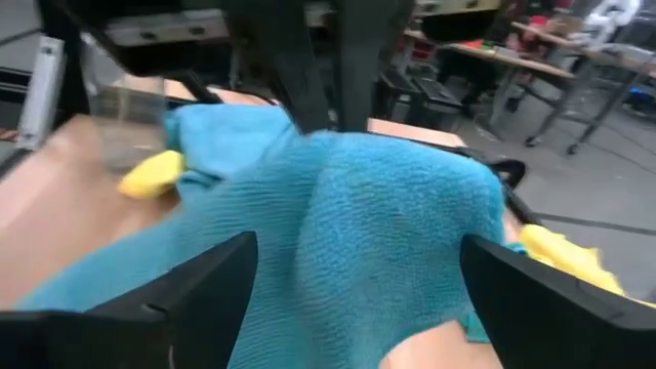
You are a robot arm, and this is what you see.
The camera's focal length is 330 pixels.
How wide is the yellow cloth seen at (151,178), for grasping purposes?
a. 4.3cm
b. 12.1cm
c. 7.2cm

a. 4.3cm

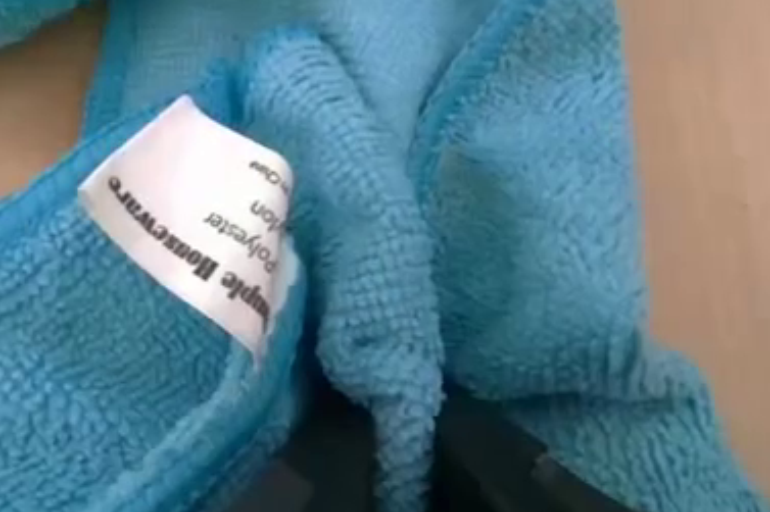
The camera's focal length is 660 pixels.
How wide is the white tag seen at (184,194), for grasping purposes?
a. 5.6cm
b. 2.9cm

b. 2.9cm

